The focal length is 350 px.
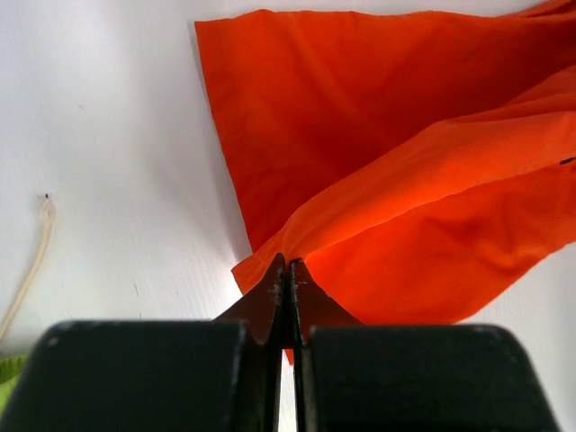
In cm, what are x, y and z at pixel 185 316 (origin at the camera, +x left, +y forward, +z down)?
(9.1, 30.2, 8.8)

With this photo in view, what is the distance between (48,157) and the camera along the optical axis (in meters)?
0.265

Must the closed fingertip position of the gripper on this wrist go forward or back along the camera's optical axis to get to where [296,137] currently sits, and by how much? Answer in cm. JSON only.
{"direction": "forward", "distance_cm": 14.8}

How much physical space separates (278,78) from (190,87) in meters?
0.072

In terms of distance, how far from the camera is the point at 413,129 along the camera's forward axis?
312mm

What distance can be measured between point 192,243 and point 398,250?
176 mm

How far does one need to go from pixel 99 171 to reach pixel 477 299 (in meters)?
0.345

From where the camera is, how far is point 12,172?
26.1 centimetres

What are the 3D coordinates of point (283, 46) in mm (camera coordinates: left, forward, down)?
(6, 288, -140)

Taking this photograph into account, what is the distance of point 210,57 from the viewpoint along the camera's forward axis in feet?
0.916

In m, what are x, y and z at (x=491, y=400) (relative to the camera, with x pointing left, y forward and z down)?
(-0.017, 0.030, 0.016)

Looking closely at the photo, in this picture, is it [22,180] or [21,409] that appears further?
[22,180]

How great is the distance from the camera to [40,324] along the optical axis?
27.9 cm

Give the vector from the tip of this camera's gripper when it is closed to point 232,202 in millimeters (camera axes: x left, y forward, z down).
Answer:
(47, 148, -28)

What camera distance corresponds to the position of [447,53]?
1.020 feet

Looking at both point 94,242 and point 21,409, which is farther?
point 94,242

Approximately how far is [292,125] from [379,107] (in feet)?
0.262

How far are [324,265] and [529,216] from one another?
7.87 inches

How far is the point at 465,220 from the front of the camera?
310mm

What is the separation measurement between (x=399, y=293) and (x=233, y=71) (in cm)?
23.3

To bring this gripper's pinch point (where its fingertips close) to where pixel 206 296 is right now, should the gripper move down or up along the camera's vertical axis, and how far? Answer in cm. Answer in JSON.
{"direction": "down", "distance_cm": 5.3}

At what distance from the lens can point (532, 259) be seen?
326mm

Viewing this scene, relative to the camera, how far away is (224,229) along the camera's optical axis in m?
0.299

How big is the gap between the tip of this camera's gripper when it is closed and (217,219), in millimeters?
159

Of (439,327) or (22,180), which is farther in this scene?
(22,180)
